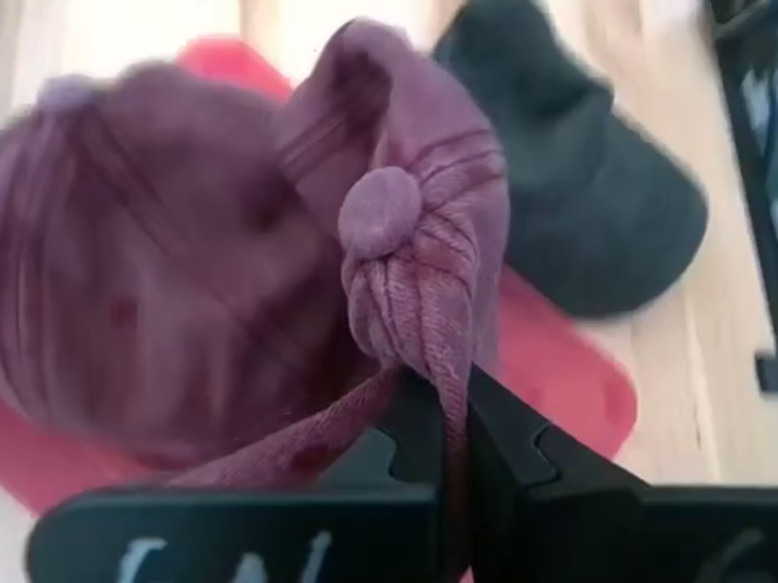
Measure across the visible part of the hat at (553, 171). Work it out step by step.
Real size: about 20.7 cm
Edges: (439, 41), (661, 292)
Size in pixels = sqrt((661 - 439)^2 + (292 - 41)^2) = 335 px
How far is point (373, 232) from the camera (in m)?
0.098
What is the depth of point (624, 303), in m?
0.306
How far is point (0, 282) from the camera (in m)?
0.161
